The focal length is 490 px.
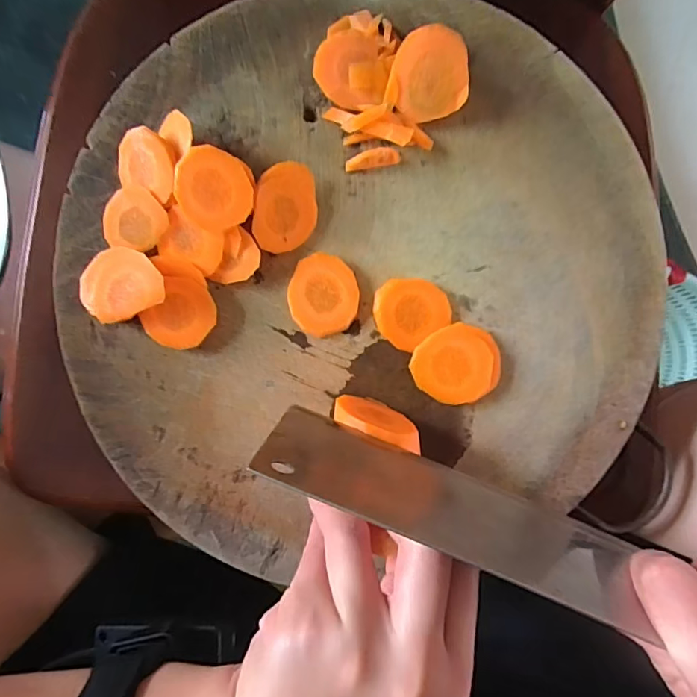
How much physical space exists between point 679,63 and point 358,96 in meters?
0.993

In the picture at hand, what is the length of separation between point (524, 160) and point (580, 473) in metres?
0.186

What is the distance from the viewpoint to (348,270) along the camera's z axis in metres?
0.273

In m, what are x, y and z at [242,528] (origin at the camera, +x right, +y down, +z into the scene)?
(-0.059, 0.100, 0.271)

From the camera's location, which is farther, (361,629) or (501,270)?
(501,270)

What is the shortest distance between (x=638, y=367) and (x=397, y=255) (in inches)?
6.19

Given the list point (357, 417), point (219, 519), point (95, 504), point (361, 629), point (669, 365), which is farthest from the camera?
point (669, 365)

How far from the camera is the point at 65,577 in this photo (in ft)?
0.999

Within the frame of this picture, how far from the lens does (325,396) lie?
0.278m

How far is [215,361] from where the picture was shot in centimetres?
27.1

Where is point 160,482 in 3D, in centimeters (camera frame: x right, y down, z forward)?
(-10.3, 7.4, 26.8)

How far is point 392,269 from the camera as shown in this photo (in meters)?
0.283

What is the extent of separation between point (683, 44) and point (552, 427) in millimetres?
1015

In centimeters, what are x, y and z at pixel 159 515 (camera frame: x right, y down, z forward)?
(-10.4, 9.1, 26.7)

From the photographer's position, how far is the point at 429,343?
271mm

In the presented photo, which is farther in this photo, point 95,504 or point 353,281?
point 95,504

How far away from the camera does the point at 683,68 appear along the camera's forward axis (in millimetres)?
928

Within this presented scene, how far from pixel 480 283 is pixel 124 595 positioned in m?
0.411

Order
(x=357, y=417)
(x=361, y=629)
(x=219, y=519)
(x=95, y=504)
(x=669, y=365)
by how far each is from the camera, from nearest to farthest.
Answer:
(x=361, y=629), (x=357, y=417), (x=219, y=519), (x=95, y=504), (x=669, y=365)

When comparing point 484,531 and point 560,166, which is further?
point 560,166

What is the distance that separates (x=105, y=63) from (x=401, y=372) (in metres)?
0.273

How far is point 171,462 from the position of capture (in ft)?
0.882

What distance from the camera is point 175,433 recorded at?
27.0 cm
